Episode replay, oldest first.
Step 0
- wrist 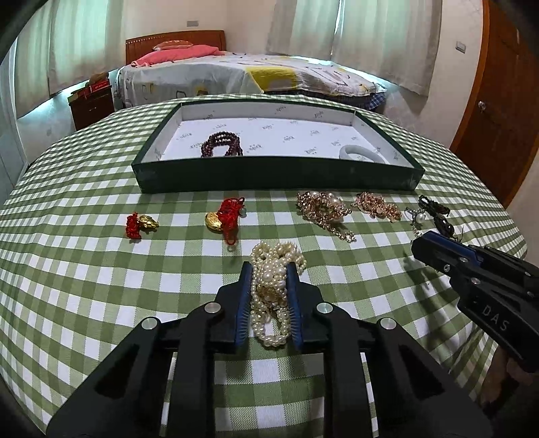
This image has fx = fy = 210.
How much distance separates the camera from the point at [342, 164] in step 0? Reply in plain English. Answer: Maybe 185 millimetres.
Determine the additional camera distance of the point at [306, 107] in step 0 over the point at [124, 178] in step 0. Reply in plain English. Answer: The point at [306, 107] in step 0 is 141 millimetres farther back.
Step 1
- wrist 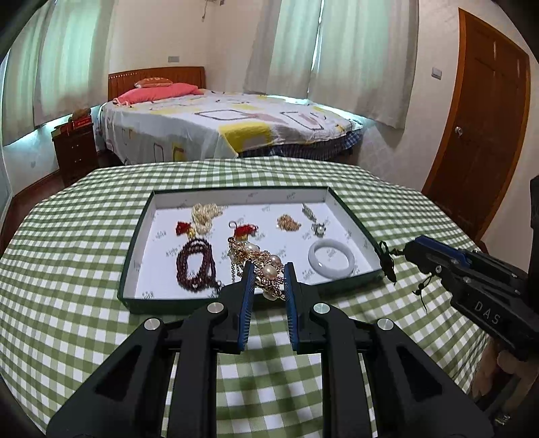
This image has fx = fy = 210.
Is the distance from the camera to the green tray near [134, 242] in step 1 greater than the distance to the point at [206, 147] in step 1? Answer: No
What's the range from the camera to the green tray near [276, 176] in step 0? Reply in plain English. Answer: Estimated at 188 millimetres.
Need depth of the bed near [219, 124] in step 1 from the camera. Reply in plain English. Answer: I'd estimate 602 millimetres.
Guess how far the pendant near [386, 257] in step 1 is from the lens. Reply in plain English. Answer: Estimated at 174 millimetres.
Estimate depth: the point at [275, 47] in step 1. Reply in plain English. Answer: Close to 1515 millimetres.
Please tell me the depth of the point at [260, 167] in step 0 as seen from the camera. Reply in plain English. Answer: 177 millimetres or so.
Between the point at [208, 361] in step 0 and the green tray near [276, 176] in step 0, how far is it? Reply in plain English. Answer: Approximately 161 millimetres.
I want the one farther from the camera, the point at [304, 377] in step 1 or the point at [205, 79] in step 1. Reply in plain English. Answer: I think the point at [205, 79] in step 1.
